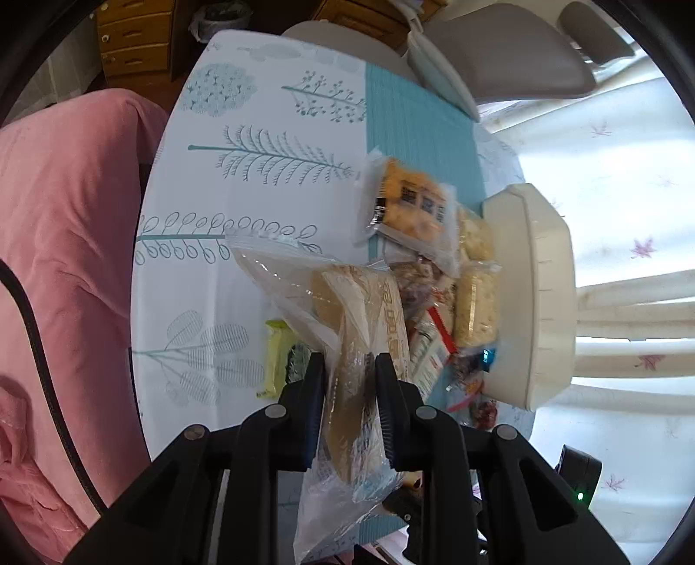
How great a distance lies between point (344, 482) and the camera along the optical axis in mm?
107

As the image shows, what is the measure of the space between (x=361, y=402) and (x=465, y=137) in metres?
0.457

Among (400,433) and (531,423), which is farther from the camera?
(531,423)

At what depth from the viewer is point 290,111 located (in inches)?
8.99

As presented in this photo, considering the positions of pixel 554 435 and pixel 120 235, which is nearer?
pixel 120 235

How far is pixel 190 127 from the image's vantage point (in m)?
0.181

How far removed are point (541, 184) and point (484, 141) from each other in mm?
198

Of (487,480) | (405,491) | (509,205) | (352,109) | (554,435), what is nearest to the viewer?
(487,480)

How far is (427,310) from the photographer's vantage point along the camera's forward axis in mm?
255

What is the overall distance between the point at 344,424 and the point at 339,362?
0.028 m

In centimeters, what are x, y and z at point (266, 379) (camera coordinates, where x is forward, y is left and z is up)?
(19.9, 6.3, -6.7)

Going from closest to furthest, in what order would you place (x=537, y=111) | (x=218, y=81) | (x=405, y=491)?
(x=405, y=491)
(x=218, y=81)
(x=537, y=111)

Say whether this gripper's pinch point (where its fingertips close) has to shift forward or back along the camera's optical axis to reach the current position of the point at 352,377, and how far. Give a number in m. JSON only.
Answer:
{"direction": "back", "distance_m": 0.018}

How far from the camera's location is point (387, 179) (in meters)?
0.231

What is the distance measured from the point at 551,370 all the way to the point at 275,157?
1.910ft

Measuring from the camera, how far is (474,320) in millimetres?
256

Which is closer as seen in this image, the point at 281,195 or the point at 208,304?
the point at 208,304

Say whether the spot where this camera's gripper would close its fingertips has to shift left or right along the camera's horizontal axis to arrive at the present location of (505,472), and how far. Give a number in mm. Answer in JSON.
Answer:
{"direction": "right", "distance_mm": 41}

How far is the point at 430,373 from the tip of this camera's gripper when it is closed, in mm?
148

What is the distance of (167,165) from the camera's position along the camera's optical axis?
17.3 cm

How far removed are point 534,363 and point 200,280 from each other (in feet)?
1.179

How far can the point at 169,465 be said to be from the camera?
0.050 meters

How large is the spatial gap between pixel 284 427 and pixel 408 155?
32.7 cm

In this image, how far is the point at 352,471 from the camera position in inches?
4.24

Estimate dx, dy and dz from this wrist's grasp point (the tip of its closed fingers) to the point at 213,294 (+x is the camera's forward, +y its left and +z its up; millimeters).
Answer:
(61, 103, 35)

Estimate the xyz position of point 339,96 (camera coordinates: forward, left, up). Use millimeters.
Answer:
(257, 8, 238)

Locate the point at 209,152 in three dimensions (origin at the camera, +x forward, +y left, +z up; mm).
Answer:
(191, 122, 127)
